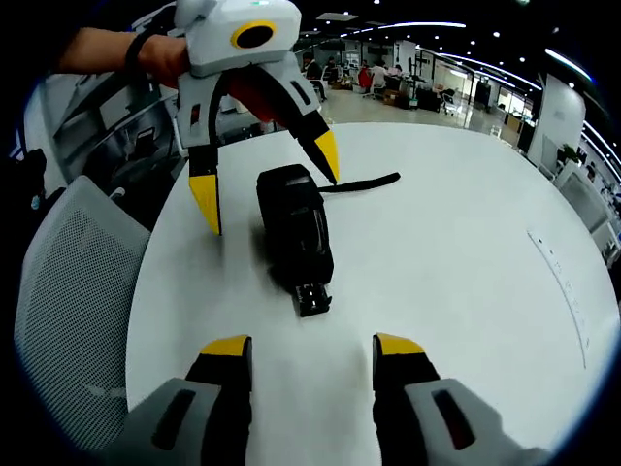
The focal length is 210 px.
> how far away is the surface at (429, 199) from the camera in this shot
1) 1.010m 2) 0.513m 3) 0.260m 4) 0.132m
3)
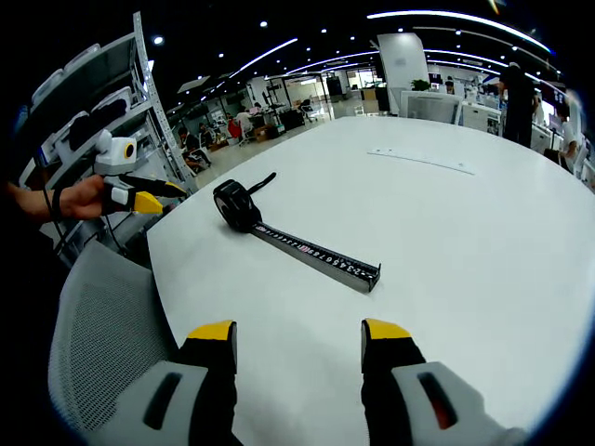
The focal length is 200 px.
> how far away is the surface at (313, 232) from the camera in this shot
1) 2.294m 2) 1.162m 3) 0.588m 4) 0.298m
4)
